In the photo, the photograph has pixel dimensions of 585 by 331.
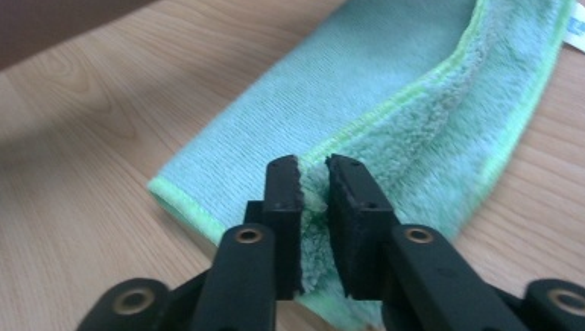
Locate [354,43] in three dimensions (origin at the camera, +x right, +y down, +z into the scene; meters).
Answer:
(0.037, -0.074, 0.199)

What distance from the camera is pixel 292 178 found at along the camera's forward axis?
0.091 meters

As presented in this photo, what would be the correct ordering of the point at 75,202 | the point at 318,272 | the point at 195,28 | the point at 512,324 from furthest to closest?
the point at 195,28
the point at 75,202
the point at 318,272
the point at 512,324

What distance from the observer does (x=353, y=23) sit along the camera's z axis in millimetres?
208

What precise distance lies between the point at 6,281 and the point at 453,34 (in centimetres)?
25.7

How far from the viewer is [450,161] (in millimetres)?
127

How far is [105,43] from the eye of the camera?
277 mm

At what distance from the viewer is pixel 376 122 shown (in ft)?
0.408

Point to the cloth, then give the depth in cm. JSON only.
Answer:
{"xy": [389, 81], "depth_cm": 17.6}

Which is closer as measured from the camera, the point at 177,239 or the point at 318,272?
the point at 318,272

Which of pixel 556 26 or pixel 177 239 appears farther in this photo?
pixel 556 26

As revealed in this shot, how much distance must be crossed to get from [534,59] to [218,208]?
0.173 meters

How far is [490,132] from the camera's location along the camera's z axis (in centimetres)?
13.8

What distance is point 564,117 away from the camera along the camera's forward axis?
0.151m

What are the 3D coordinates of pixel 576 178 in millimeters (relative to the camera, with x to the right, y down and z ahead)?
(112, 5, 132)

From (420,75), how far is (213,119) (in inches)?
4.56

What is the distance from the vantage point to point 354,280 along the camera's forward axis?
0.076m

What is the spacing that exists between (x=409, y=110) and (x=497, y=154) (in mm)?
38
